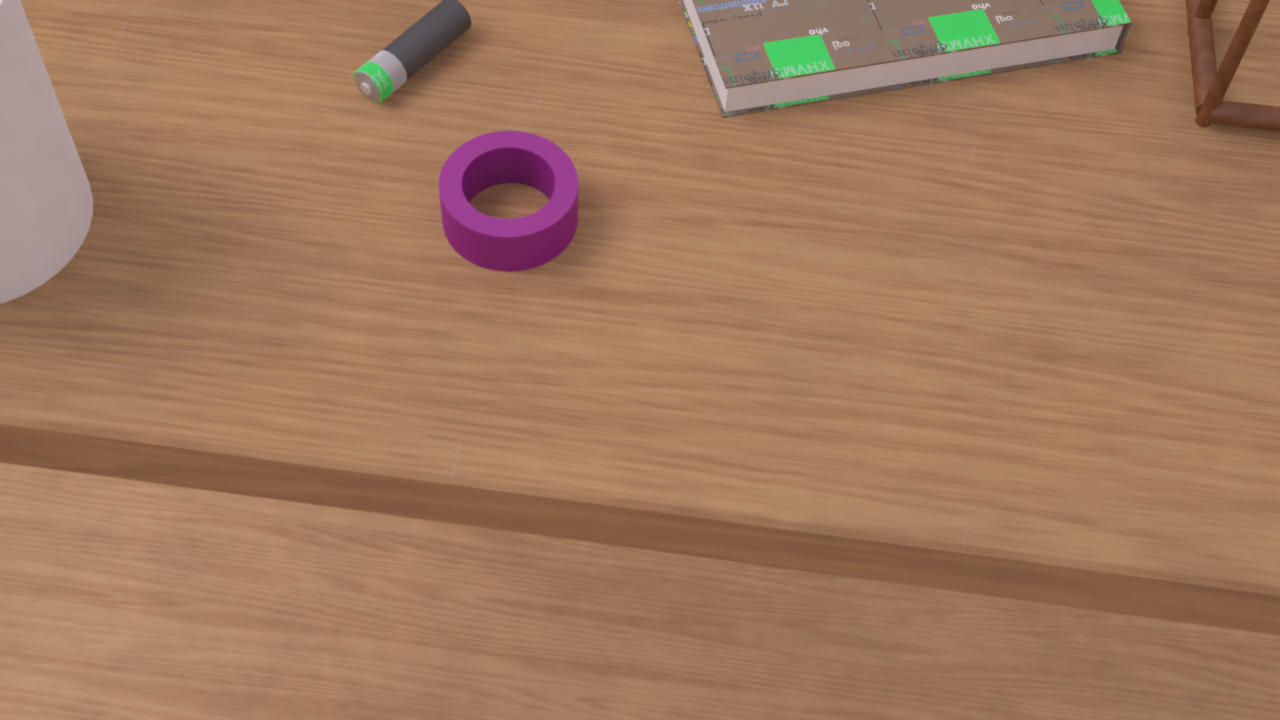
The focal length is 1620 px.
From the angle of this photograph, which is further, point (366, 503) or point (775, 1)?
point (775, 1)

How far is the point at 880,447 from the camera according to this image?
1.706ft

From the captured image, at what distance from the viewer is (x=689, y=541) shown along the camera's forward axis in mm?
519

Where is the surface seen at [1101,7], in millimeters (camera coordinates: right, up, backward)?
(175, 134, -615)

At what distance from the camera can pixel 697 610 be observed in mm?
1353

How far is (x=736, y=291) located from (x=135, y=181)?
21.6 centimetres

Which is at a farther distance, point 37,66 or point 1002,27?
point 1002,27

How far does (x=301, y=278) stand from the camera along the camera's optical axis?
1.805 ft

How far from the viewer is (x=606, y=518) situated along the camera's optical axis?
51.4 centimetres

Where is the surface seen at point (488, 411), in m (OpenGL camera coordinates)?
(-0.049, -0.017, -0.523)

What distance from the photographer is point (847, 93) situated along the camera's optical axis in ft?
1.989

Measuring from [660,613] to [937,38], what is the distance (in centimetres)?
82.4

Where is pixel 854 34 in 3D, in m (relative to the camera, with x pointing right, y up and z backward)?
(0.080, 0.121, -0.602)

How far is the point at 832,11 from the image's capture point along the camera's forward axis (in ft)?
1.996

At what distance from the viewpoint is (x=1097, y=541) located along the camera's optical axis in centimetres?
50.4

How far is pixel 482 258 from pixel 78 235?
138 mm

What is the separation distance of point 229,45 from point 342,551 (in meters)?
0.818

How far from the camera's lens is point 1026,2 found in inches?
24.21

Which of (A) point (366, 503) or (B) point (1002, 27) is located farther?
(B) point (1002, 27)

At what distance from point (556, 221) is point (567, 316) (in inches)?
1.26

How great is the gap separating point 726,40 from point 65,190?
239mm
